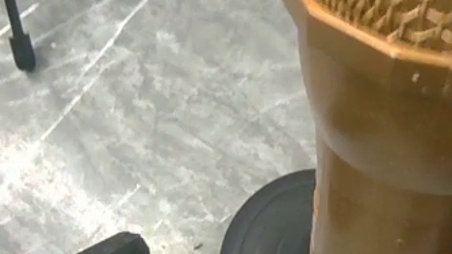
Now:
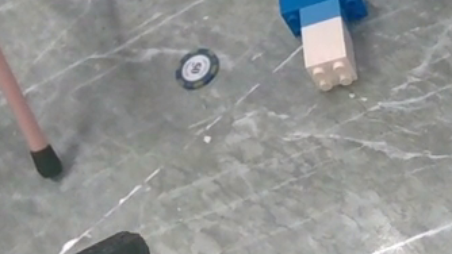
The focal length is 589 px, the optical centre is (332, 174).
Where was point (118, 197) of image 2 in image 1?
out of view
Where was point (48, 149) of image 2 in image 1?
out of view
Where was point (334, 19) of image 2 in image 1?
out of view
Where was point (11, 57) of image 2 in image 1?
out of view
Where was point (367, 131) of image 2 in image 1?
out of view
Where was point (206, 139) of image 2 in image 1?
out of view
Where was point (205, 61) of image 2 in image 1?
out of view
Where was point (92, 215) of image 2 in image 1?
out of view
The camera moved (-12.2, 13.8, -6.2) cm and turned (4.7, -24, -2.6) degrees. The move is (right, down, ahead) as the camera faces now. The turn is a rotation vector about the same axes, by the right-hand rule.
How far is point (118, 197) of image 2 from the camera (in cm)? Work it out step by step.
In image 1: out of view, so can't triangulate
Depth ~ 47.4 cm
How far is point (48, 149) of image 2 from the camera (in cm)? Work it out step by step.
In image 1: out of view, so can't triangulate
Depth ~ 48.9 cm
